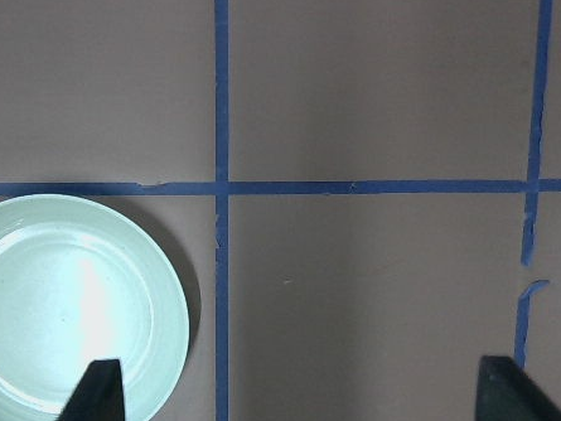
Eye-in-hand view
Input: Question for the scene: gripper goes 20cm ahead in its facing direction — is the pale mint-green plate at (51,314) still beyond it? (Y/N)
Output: Y.
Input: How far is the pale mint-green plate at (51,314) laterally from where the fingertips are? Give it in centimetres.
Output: left: 17.7
